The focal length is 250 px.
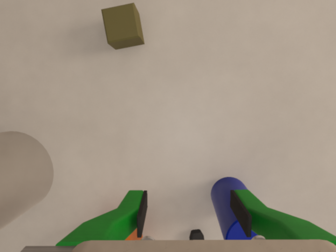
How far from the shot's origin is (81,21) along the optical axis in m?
0.233

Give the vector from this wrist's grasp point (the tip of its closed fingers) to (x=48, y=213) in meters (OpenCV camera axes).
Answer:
(-0.135, 0.051, 0.120)

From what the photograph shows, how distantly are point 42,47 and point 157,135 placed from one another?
0.457 feet

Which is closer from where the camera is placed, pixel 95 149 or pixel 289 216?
pixel 289 216

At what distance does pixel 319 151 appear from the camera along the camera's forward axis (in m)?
0.233

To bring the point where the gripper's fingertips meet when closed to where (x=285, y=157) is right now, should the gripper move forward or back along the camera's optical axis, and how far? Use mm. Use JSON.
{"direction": "forward", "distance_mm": 101}

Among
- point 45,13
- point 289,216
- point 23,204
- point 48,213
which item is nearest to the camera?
point 289,216

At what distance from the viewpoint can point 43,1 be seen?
9.16 inches

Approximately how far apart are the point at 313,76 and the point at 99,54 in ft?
0.657

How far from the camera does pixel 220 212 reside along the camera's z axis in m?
0.188

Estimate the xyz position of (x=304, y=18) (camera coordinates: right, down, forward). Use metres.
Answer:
(0.123, -0.096, 0.222)

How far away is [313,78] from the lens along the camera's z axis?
226 millimetres

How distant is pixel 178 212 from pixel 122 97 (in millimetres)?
126

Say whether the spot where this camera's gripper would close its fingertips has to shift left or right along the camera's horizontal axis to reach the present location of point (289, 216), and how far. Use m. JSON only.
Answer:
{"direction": "right", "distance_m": 0.039}

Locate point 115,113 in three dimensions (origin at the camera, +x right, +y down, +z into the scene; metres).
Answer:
(-0.051, -0.012, 0.239)

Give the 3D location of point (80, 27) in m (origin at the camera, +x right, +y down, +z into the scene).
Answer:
(-0.083, -0.093, 0.233)

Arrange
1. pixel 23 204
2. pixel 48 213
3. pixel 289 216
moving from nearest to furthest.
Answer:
pixel 289 216
pixel 23 204
pixel 48 213

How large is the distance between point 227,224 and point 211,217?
0.083 meters

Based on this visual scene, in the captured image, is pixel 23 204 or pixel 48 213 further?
pixel 48 213

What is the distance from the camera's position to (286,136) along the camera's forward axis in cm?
23.3

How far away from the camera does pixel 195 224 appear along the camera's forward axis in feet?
0.808

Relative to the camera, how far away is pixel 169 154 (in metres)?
0.241

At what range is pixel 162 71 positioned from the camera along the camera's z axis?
0.233 m

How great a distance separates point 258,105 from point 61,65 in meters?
0.192

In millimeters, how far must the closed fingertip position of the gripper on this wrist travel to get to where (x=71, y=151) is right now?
156

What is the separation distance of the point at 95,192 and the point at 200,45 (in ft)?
0.580
